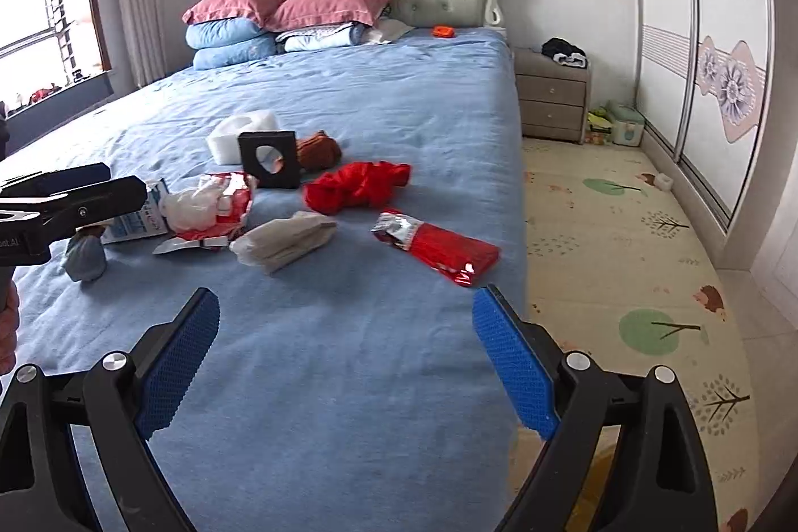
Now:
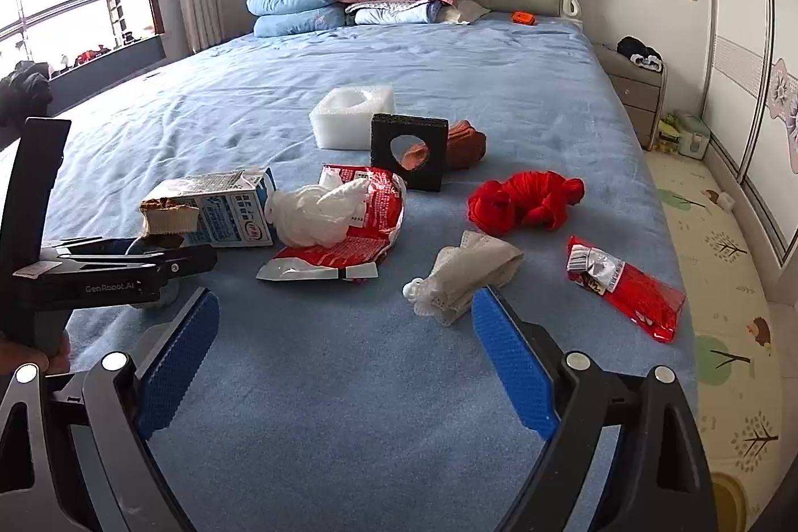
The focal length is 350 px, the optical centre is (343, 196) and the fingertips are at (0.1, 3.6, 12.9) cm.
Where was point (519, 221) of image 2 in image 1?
[345, 201]
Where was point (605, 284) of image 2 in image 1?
[402, 240]
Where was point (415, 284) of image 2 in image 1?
[235, 242]
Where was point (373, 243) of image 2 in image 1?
[233, 225]
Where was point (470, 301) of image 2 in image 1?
[287, 257]
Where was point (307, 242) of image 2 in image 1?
[187, 227]
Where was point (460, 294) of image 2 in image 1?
[275, 250]
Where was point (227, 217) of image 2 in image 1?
[136, 214]
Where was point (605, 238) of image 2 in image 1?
[428, 209]
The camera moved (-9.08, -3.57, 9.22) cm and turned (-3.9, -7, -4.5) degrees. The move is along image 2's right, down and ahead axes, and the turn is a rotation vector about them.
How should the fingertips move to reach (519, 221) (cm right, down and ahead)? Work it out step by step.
Same point in image 1: (345, 201)
Lens distortion: too large to triangulate
Depth ≈ 24.7 cm
Right of the camera ≈ 13.7 cm
Down from the camera ≈ 2.0 cm
Offset = (right, down, depth) - fingertips = (13.7, 2.0, 24.7) - (0.1, 3.6, 12.9) = (13.6, -1.6, 11.8) cm
Would the fingertips close on that exact spot? no
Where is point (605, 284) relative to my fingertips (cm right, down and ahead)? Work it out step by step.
Same point in image 1: (402, 240)
Lens distortion: too large to triangulate
Depth ≈ 17.1 cm
Right of the camera ≈ 16.7 cm
Down from the camera ≈ 5.6 cm
Offset = (right, down, depth) - fingertips = (16.7, 5.6, 17.1) - (0.1, 3.6, 12.9) = (16.6, 2.0, 4.2) cm
Would the fingertips close on that exact spot? no
